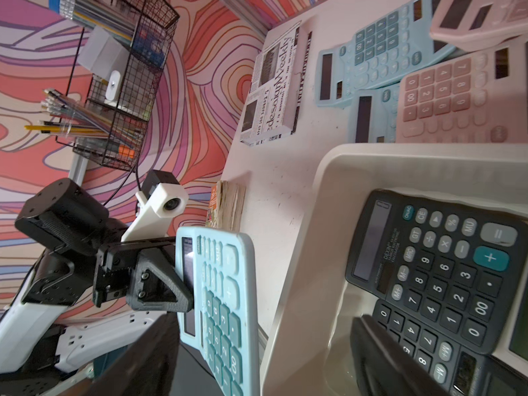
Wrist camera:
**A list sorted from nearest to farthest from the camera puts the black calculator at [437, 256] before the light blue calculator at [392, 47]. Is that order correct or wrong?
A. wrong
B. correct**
B

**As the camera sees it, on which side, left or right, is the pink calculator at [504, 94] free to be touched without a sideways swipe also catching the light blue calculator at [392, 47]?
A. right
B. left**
A

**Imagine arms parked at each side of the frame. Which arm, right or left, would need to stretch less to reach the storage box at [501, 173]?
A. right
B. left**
A

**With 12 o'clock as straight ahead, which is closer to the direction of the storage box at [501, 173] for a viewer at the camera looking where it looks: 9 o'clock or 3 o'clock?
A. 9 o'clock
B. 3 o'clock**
B

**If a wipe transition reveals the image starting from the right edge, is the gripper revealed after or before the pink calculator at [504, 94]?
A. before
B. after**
B

